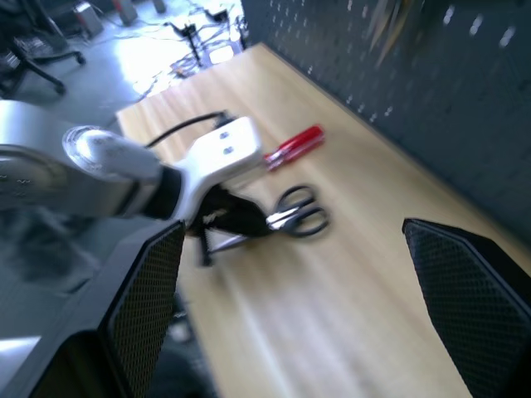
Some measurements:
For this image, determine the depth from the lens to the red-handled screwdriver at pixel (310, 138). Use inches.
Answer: 16.3in
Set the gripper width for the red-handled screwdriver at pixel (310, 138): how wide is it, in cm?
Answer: 2.5cm
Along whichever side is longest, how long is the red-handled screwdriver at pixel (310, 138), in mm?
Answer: 83mm
